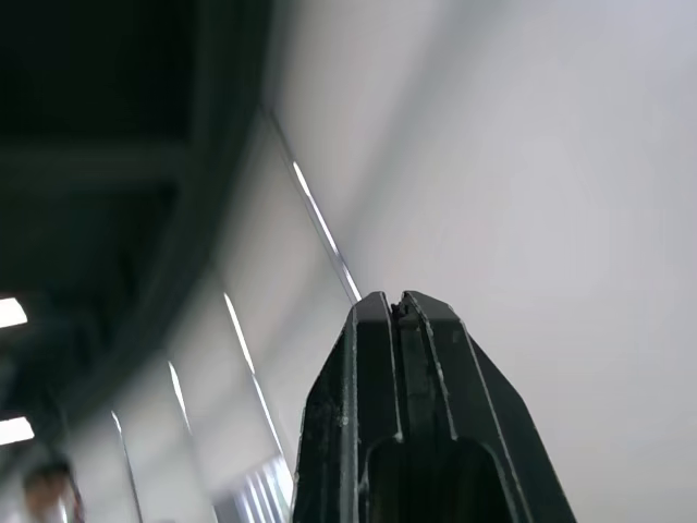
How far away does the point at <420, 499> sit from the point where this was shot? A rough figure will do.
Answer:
6cm.
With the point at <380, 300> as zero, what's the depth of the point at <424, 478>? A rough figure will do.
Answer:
-3cm.
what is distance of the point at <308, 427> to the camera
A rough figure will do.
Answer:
6cm.
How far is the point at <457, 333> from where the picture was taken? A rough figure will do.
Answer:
7cm.
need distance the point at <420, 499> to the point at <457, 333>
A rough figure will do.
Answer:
3cm.
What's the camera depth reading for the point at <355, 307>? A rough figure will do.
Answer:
8cm.
